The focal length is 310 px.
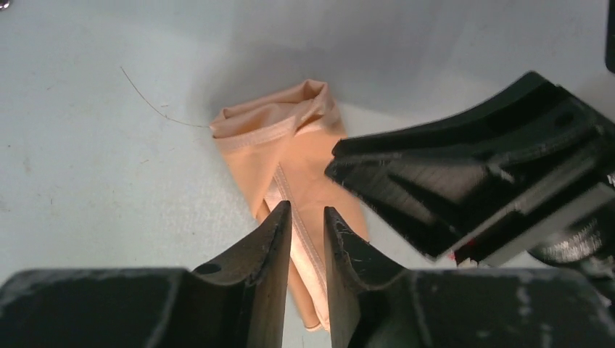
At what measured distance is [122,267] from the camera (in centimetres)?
22.8

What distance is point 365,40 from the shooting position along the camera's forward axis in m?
0.216

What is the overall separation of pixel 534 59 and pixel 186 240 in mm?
345

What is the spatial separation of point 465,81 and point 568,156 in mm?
159

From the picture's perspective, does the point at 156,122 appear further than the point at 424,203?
Yes

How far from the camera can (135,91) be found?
0.179 meters

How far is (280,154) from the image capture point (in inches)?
7.49

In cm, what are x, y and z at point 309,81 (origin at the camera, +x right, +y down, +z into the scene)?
(0.0, -6.2, 20.5)

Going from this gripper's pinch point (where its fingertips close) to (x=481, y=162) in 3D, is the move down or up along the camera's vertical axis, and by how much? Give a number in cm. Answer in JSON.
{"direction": "up", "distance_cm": 2.4}

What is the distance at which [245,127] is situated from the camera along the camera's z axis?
0.192m

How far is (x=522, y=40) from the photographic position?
26.9cm

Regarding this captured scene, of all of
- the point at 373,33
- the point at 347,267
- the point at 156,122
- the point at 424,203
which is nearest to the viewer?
the point at 347,267

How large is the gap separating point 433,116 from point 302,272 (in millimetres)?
179

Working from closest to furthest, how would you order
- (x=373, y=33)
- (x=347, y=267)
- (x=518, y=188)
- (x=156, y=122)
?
(x=347, y=267) → (x=518, y=188) → (x=156, y=122) → (x=373, y=33)

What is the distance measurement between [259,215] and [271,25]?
13.2 cm

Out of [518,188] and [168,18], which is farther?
[168,18]

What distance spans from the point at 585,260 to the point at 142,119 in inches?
10.16

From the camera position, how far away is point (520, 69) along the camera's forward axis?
0.285 metres

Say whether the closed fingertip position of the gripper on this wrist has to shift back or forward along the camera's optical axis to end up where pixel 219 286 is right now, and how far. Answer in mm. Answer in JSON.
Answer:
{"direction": "back", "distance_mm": 108}

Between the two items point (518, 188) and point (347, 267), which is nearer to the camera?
point (347, 267)

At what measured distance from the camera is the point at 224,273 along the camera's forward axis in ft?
0.232

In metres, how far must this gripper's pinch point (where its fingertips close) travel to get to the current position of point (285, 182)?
0.085

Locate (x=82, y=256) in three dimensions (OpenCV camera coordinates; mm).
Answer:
(-156, 56, 212)

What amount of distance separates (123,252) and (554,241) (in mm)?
268

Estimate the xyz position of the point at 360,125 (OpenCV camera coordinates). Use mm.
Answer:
(41, -39, 248)

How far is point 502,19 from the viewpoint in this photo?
0.826 ft

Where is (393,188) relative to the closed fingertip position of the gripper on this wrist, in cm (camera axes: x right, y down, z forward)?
(4.8, -1.1, 2.1)
